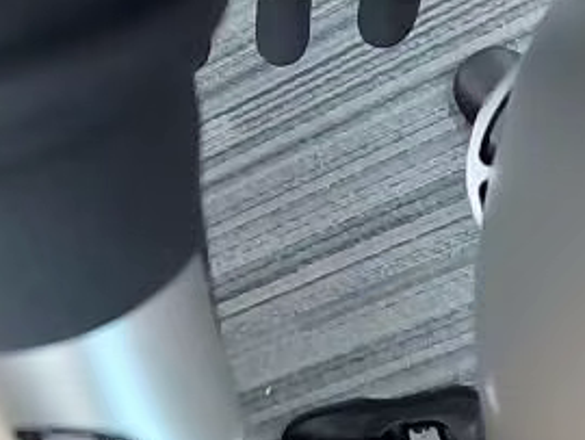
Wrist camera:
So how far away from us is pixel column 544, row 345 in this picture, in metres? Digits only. 0.120
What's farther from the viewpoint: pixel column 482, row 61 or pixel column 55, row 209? pixel column 482, row 61
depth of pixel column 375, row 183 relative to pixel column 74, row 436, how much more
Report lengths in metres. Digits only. 0.515
